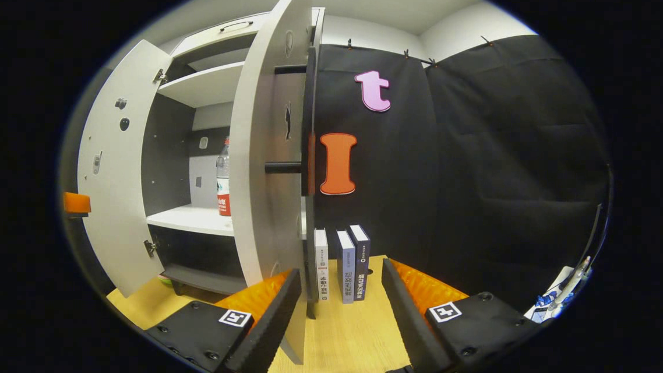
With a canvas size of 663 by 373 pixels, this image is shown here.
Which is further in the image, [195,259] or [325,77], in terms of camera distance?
[325,77]

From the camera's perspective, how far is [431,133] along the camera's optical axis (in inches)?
32.56

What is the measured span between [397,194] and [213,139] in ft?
2.72

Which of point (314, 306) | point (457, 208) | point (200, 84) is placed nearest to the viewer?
point (200, 84)

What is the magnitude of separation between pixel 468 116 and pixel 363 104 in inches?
20.83

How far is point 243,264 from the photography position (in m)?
0.11

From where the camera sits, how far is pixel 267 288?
0.10 m

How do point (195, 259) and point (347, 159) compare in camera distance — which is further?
point (347, 159)

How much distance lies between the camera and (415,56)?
816 millimetres

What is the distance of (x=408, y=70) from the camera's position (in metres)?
0.81

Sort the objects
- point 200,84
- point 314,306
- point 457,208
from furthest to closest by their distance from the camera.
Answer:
point 457,208 → point 314,306 → point 200,84

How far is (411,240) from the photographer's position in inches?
33.42

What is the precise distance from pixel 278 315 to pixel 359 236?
437mm

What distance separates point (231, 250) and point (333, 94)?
88.4 cm

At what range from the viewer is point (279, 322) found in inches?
3.00

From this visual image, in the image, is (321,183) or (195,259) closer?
(195,259)

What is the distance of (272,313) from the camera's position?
7.4 cm

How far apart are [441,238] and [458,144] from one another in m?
0.55

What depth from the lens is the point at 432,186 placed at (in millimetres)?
839

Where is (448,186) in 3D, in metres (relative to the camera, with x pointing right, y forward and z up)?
(0.582, 0.791, 0.000)

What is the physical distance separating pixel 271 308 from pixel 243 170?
0.10 m

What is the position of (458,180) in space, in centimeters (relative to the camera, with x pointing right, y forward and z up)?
(60.7, 74.3, 3.2)

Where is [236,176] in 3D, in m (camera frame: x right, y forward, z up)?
(-0.060, 0.106, 0.007)
